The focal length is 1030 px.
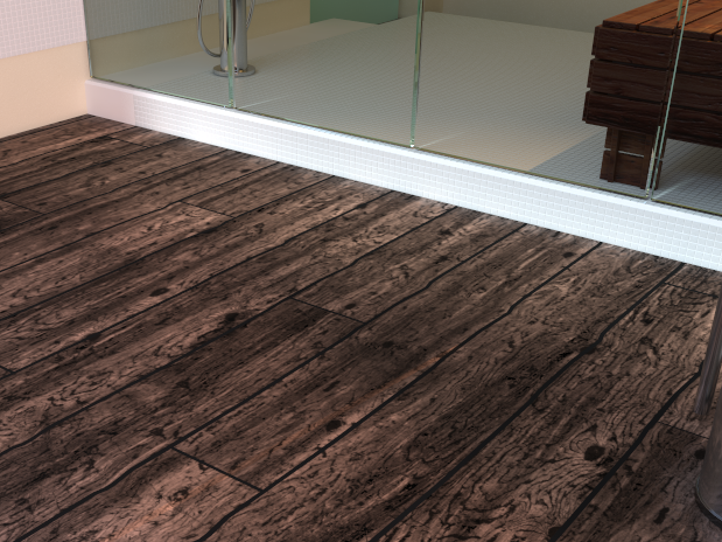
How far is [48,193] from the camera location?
293 cm

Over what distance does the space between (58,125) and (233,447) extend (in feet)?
6.85

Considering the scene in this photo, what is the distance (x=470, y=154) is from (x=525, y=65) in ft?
1.00

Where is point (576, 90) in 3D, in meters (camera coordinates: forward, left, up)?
(2.60, -0.54, 0.45)

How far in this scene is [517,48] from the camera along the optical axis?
104 inches

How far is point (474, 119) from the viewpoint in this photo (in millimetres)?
2802

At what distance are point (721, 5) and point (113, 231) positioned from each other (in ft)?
5.13

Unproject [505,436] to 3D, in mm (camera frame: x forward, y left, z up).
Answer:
(1866, -258, -295)

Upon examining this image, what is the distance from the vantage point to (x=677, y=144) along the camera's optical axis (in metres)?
2.51

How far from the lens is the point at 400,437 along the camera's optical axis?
6.08 feet

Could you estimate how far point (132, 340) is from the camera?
214 centimetres

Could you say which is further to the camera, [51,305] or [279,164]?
[279,164]

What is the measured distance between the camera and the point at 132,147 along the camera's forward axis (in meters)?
3.33

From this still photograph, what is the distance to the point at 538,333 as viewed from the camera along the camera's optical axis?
2225 millimetres

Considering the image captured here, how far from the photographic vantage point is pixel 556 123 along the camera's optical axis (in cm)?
267

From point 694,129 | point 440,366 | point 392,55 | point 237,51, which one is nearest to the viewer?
point 440,366

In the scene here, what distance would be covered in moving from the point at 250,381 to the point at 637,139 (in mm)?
1177

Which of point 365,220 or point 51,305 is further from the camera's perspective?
point 365,220

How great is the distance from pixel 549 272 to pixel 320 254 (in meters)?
0.56

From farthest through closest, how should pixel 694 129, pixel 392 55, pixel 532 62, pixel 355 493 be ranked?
pixel 392 55
pixel 532 62
pixel 694 129
pixel 355 493

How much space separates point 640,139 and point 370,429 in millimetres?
1129

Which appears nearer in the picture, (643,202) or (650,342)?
(650,342)

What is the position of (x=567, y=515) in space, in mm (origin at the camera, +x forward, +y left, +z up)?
(1671, -328, -390)
